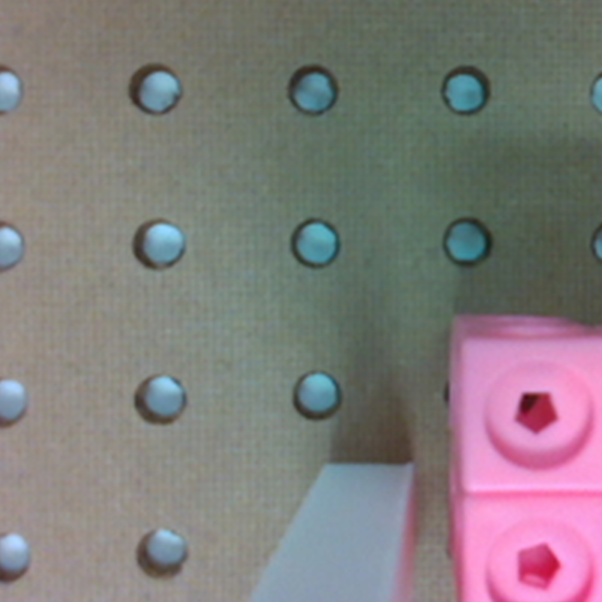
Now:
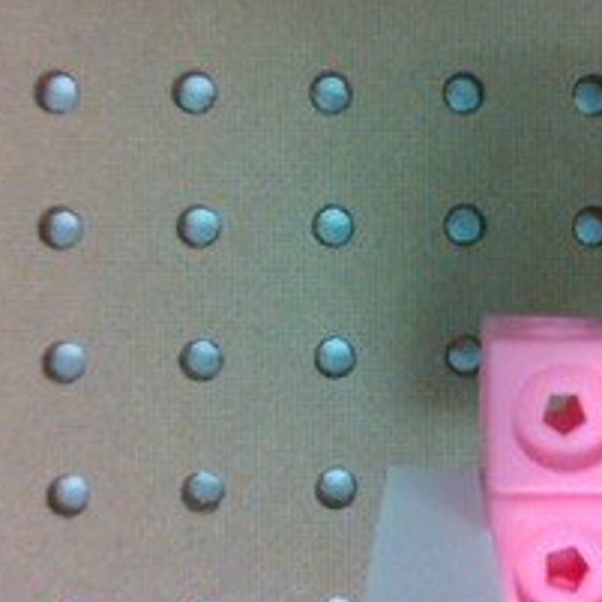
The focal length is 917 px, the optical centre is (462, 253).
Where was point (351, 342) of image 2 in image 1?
[336, 378]
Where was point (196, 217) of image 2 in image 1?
[156, 233]
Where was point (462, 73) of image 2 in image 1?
[464, 68]
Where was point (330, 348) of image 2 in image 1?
[312, 385]
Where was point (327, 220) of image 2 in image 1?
[309, 236]
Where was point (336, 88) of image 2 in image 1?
[320, 85]
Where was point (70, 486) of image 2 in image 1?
[9, 546]
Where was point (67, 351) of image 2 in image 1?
[6, 389]
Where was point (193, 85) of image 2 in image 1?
[154, 81]
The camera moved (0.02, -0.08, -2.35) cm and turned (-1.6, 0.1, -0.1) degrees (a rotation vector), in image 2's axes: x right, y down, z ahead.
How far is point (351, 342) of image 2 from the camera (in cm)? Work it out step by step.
In image 1: (336, 378)
Lens distortion: small
Without the rotation = (336, 378) rotated by (1.6, -0.1, 0.1) degrees = (335, 352)
Shift in x = 335 − 351 = -16 px
Pixels from centre = 335 − 462 = -127 px
Depth = (focal length × move right − pixels from centre × move ahead) ÷ shift = (917 × 0.02 − (-127) × (-2.35)) ÷ (-16) = (18.34 − 298.45) ÷ (-16) = -280.11 ÷ (-16) = 17.5 cm
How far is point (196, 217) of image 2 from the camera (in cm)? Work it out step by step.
In image 1: (156, 233)
Lens distortion: small
Without the rotation = (156, 233) rotated by (1.6, -0.1, 0.1) degrees = (154, 207)
Shift in x = 154 − 196 = -42 px
Pixels from centre = 154 − 462 = -308 px
Depth = (focal length × move right − pixels from centre × move ahead) ÷ shift = (917 × 0.02 − (-308) × (-2.35)) ÷ (-42) = (18.34 − 723.8) ÷ (-42) = -705.46 ÷ (-42) = 16.8 cm
